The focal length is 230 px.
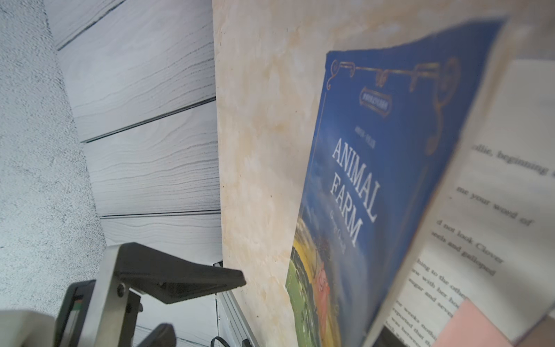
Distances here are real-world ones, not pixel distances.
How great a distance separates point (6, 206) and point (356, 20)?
0.538 m

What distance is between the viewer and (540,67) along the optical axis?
0.087m

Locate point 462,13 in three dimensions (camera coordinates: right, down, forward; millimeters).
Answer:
(77, -61, 105)

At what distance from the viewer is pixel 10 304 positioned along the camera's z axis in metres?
0.373

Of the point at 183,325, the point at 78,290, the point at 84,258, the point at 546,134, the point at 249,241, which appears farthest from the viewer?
the point at 183,325

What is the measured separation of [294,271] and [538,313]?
124 millimetres

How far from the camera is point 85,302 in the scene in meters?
0.106

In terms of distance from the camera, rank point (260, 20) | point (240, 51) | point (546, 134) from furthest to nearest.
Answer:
1. point (240, 51)
2. point (260, 20)
3. point (546, 134)

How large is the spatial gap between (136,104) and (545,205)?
0.472 meters

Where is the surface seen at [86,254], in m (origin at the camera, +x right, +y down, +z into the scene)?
(-0.361, 0.144, 0.419)

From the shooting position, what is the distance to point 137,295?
0.148 meters

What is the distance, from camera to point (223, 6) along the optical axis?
0.340 metres

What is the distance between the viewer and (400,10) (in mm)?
127

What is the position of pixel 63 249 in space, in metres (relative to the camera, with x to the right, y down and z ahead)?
(-0.387, 0.129, 0.400)

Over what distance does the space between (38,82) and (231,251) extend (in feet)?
1.285

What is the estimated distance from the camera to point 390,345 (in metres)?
0.076

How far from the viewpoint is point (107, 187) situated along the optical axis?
41.1 centimetres

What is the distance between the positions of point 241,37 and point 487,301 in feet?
1.041

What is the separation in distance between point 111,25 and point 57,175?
0.792ft

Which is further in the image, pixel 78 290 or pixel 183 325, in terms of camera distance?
pixel 183 325

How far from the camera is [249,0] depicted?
0.272 m

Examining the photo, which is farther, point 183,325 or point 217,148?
point 183,325
